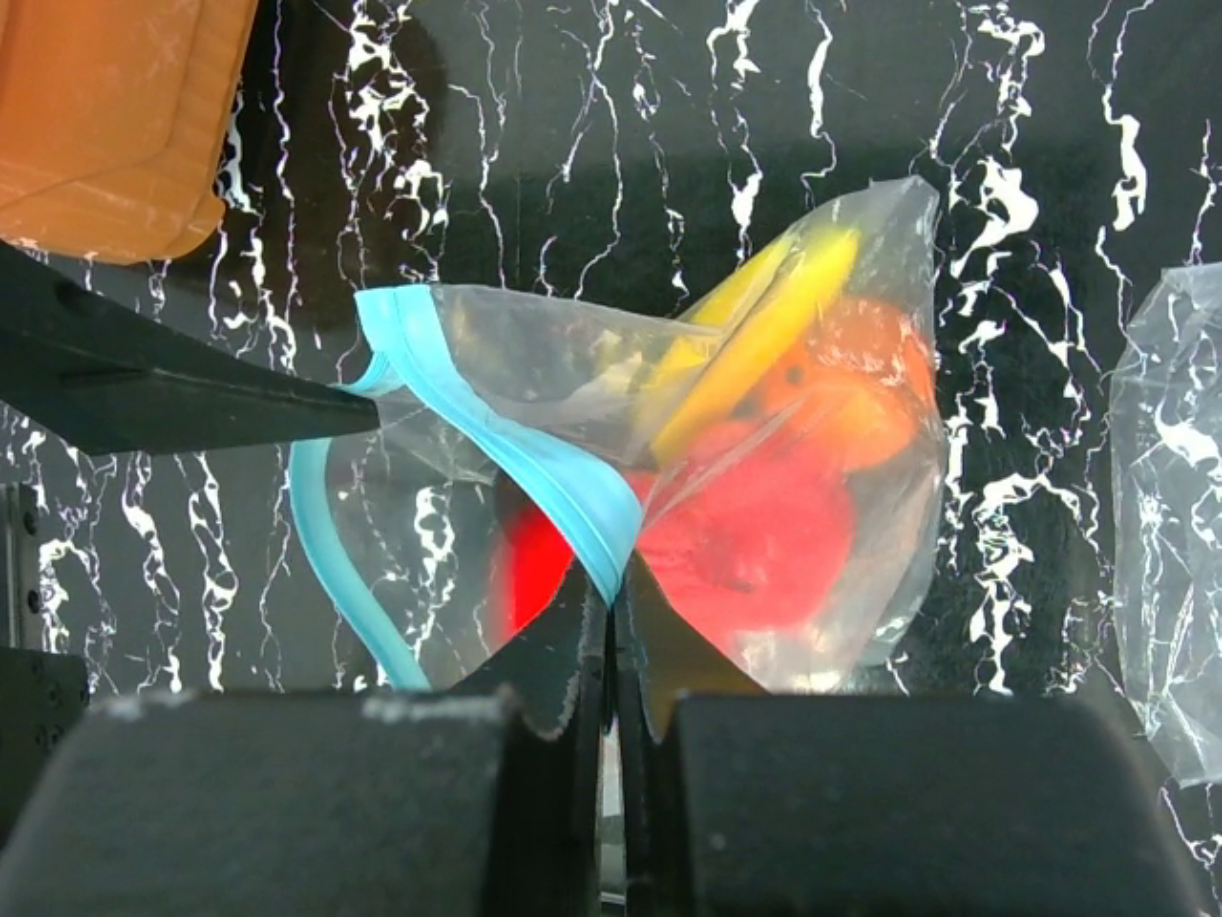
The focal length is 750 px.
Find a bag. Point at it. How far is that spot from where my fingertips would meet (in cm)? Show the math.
Where the fingertips would meet: pixel (609, 564), depth ≈ 14.9 cm
Bag: pixel (1165, 383), depth ≈ 34.4 cm
Ahead = object depth − fingertip depth = 34.4 − 14.9 = 19.5 cm
Right of the fingertips ≈ 25.6 cm
Down from the fingertips ≈ -5.8 cm
Distance = √(ahead² + right² + down²) = √(19.5² + 25.6² + (-5.8)²) = 32.7 cm
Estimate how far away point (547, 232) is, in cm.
41.7
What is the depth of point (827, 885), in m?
0.029
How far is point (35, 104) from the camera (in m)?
0.330
